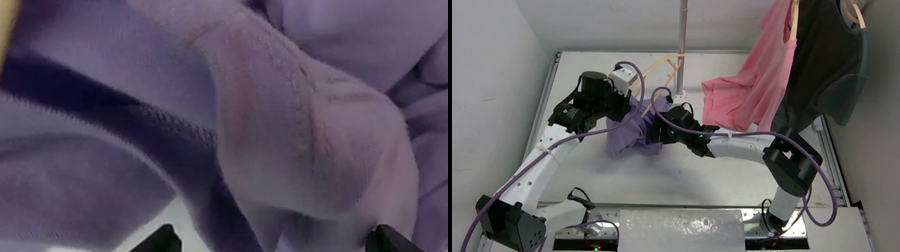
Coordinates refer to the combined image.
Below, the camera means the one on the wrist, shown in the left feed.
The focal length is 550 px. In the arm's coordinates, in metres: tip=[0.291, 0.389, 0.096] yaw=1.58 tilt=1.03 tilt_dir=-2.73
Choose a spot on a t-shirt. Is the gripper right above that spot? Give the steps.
T-shirt: at (314, 149)
Spot straight below the gripper: (278, 236)
Error right in the picture ~ 0.028 m
Error up in the picture ~ 0.022 m
Picture right, in the arm's axes = (cos(yaw), sin(yaw)) = (cos(1.58), sin(1.58)) = (-0.009, 1.000)
Picture up, in the arm's axes = (-sin(yaw), cos(yaw)) = (-1.000, -0.009)
Move = error right * picture right + error up * picture up = 0.028 * (-0.009, 1.000) + 0.022 * (-1.000, -0.009) = (-0.022, 0.028) m
Target = tip + move = (0.291, 0.389) + (-0.022, 0.028) = (0.269, 0.417) m
Length of the move = sqrt((-0.022)**2 + 0.028**2) = 0.036 m
Lined up (within 0.02 m)? 0.036 >= 0.02, so no
